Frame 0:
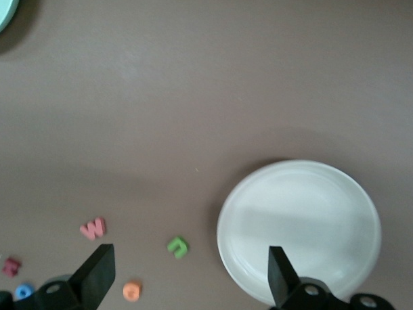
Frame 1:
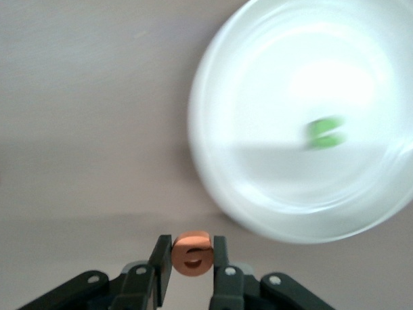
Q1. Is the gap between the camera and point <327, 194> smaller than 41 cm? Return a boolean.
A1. True

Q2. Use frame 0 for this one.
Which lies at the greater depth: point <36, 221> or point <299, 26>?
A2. Point <36, 221> is deeper.

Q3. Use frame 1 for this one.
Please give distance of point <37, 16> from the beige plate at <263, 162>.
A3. About 20.1 cm apart.

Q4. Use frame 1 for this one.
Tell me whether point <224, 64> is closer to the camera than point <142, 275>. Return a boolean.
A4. False

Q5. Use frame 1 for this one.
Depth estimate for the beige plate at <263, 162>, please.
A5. Its depth is about 21.5 cm.

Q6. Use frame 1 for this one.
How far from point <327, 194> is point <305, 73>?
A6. Approximately 10.4 cm.

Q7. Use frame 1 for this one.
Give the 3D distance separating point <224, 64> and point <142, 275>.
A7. I get 14.7 cm.

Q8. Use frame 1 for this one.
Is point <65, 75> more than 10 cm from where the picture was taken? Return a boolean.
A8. True

